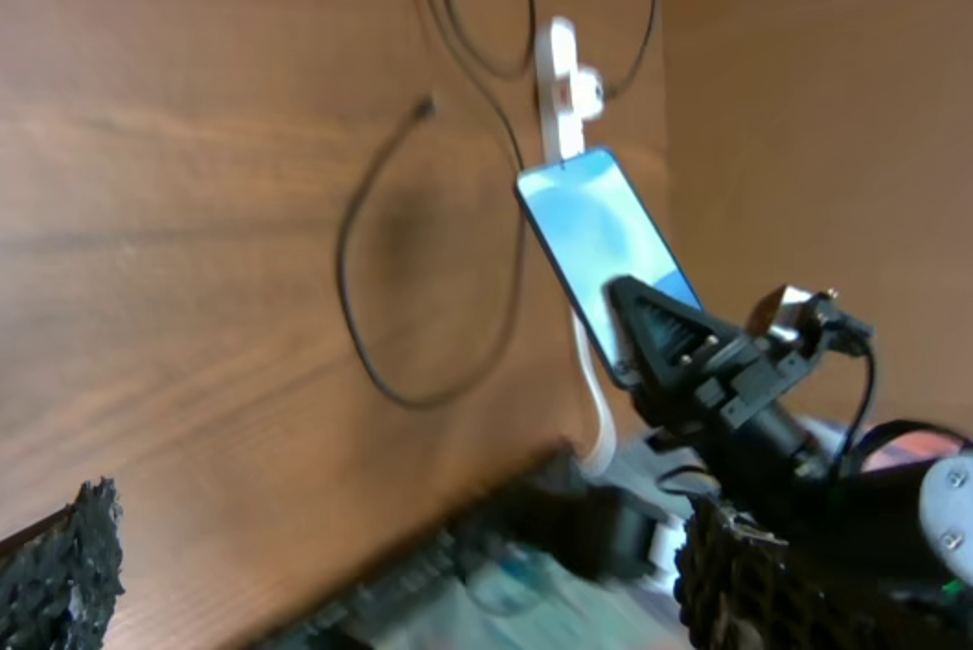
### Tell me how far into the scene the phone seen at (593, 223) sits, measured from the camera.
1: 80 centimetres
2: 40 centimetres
2

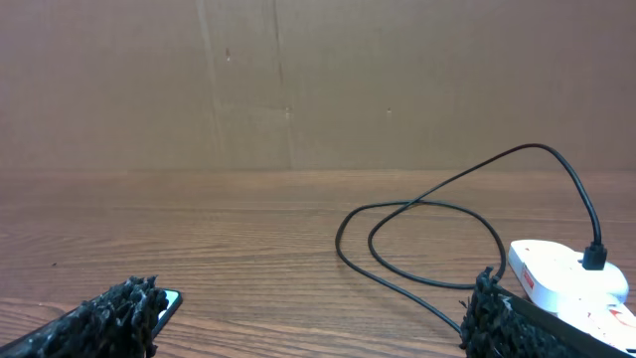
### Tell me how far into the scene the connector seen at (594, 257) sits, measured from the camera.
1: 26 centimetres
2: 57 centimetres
1

